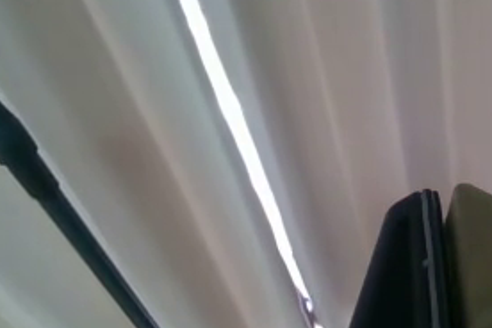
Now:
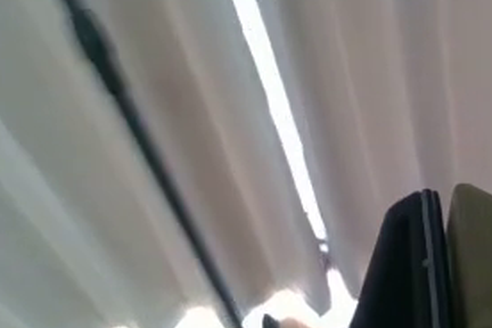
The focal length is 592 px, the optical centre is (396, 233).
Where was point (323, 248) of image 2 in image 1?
[308, 306]
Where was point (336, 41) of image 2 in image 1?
[320, 98]
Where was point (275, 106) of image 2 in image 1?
[249, 171]
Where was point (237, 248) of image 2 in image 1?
[211, 311]
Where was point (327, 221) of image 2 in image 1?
[311, 285]
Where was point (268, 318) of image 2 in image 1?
out of view
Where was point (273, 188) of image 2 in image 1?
[249, 254]
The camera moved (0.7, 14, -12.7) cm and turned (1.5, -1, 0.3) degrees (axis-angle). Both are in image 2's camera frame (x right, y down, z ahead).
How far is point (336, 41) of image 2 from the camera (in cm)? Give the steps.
Match in image 1: (320, 98)
Lens distortion: small
Without the rotation = (320, 98) rotated by (-1.5, 1, -0.3) degrees = (330, 115)
Parallax in y = 115 − 41 = 74 px
Pixels from centre = 115 − 233 = -118 px
Depth = (focal length × move down − pixels from centre × move ahead) / parallax = (592 × 14 − (-118) × (-12.7)) / 74 = (8288 − 1498.6) / 74 = 6789.4 / 74 = 91.7 cm
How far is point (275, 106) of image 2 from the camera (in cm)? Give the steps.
Match in image 1: (249, 171)
Lens distortion: small
Without the rotation = (249, 171) rotated by (-1.5, 1, -0.3) degrees = (260, 188)
Parallax in y = 188 − 106 = 82 px
Pixels from centre = 188 − 233 = -45 px
Depth = (focal length × move down − pixels from centre × move ahead) / parallax = (592 × 14 − (-45) × (-12.7)) / 82 = (8288 − 571.5) / 82 = 7716.5 / 82 = 94.1 cm
